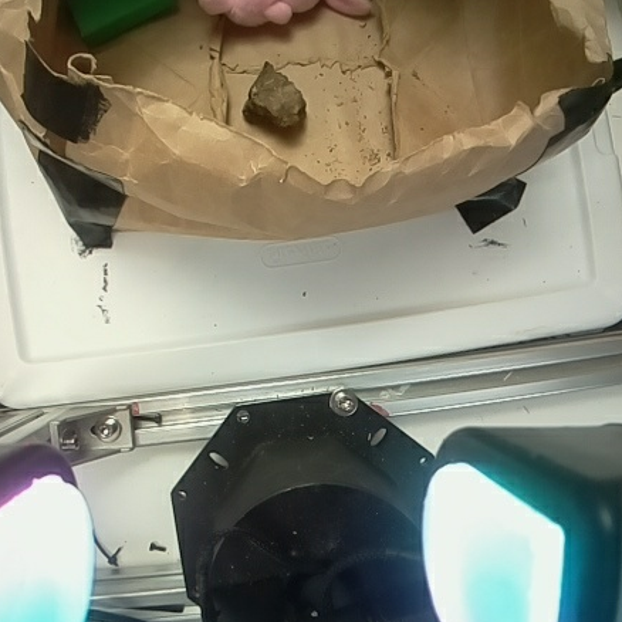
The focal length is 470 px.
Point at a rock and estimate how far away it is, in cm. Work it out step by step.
Position in the image: (274, 102)
Endpoints: (251, 87), (303, 117)
Size in the image = √((303 - 251)² + (117 - 87)²) = 60 px
True size ≈ 3.4 cm
Depth = focal length × true size / size in the image = 470 × 3.4 / 60 = 26.6 cm
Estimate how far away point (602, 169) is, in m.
0.29
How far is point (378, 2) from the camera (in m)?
0.29
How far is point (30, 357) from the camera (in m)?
0.29
